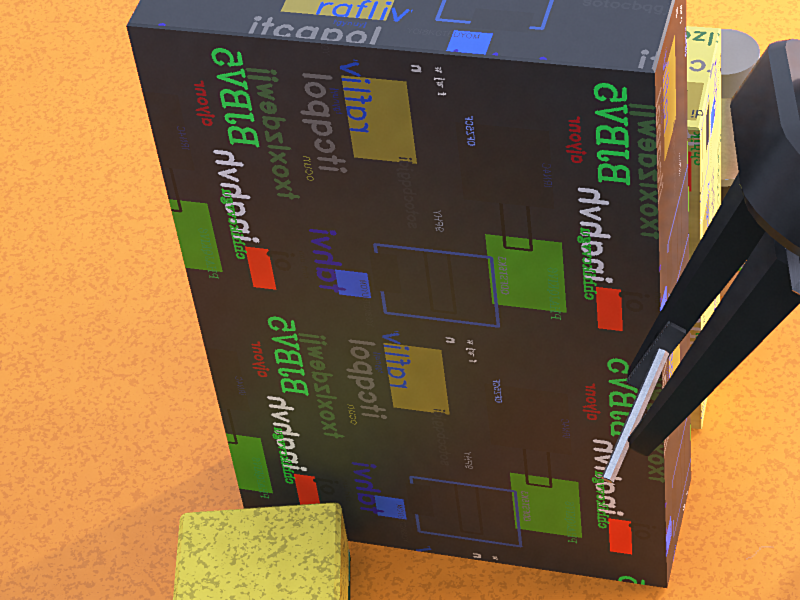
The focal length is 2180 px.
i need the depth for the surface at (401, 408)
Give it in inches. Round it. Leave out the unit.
33
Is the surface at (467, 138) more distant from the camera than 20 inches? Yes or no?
yes
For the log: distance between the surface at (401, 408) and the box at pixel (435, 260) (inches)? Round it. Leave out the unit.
3
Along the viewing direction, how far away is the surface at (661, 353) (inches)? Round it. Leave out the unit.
29
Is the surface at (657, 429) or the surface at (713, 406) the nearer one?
surface at (657, 429)
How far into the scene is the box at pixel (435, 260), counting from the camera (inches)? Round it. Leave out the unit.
30
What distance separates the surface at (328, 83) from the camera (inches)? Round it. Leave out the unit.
28
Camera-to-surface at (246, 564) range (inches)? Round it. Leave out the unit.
34
